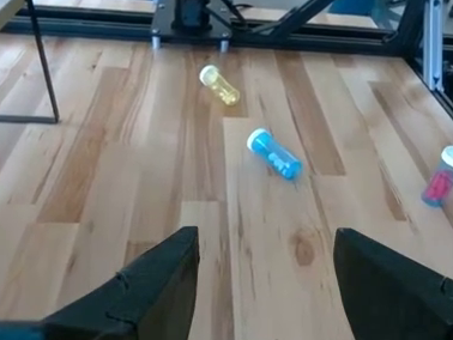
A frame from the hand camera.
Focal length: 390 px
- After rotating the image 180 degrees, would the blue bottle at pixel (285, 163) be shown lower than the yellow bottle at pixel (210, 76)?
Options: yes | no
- no
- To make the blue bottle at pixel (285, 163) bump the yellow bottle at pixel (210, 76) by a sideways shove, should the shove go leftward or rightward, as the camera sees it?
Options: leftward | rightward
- leftward
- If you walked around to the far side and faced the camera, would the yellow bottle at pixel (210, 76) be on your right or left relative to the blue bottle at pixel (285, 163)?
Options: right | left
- right
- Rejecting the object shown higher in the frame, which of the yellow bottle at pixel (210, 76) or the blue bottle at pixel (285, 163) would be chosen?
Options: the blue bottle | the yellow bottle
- the blue bottle
